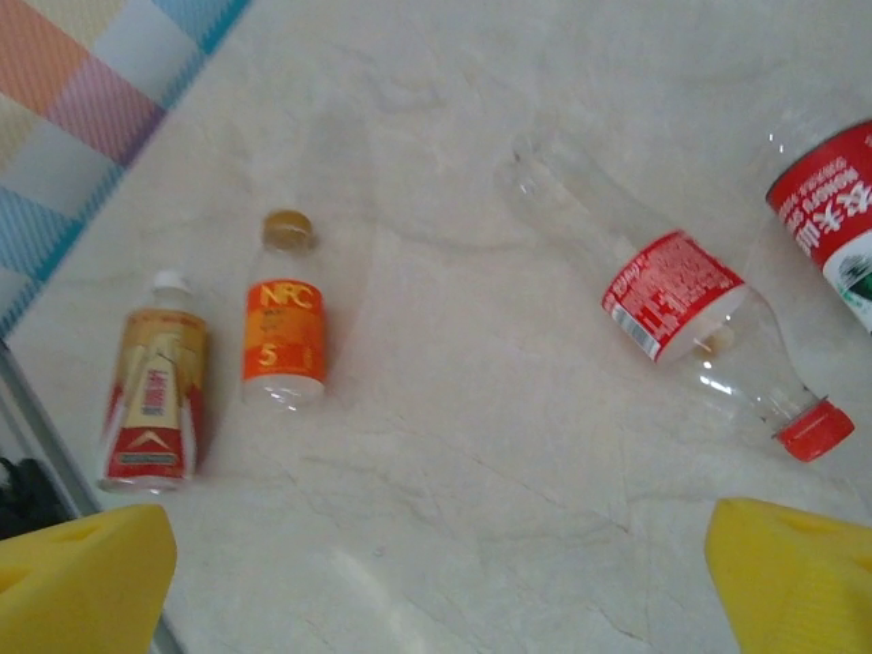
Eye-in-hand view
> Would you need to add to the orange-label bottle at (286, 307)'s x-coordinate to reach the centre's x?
yes
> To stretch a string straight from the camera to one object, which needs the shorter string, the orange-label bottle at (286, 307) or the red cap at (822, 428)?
the red cap
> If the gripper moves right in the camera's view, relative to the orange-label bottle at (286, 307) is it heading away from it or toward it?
away from it
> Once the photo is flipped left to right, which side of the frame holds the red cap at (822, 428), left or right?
left
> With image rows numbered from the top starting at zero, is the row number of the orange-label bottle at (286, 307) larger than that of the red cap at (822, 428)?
no
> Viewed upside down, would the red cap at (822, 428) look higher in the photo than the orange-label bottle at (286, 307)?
yes
